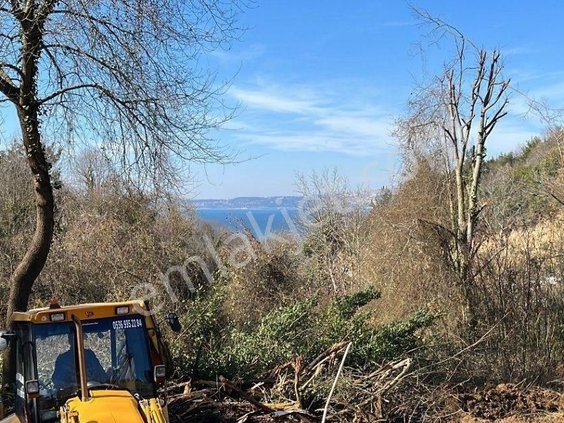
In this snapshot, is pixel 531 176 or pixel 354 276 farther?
pixel 531 176

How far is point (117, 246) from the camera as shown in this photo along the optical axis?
49.9ft

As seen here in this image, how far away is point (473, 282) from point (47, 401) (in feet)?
22.2

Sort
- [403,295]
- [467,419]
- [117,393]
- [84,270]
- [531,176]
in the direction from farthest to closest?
1. [531,176]
2. [84,270]
3. [403,295]
4. [467,419]
5. [117,393]

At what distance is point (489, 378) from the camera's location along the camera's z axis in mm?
9831

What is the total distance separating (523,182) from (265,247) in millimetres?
11876

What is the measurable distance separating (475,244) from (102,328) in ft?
22.5

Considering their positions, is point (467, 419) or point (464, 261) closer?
point (467, 419)

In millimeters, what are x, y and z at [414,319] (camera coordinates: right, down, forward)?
(1959, 1595, 10084)

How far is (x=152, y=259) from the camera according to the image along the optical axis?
50.5 ft

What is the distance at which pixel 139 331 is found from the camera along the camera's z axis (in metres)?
6.13

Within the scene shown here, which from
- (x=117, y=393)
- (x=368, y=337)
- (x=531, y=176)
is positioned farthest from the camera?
(x=531, y=176)

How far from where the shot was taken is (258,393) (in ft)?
28.1

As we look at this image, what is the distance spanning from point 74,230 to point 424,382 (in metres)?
9.69

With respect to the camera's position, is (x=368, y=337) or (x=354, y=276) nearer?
(x=368, y=337)

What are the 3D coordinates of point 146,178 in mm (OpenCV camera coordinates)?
(-1845, -446, 9485)

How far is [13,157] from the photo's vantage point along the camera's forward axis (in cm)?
1796

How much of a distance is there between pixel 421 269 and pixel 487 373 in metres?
2.59

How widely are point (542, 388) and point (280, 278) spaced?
7.17m

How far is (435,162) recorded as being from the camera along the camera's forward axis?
15.1m

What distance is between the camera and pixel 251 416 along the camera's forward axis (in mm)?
7699

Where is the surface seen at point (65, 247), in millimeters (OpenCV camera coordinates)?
(-4664, 794, 15081)

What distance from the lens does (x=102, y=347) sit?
601 centimetres
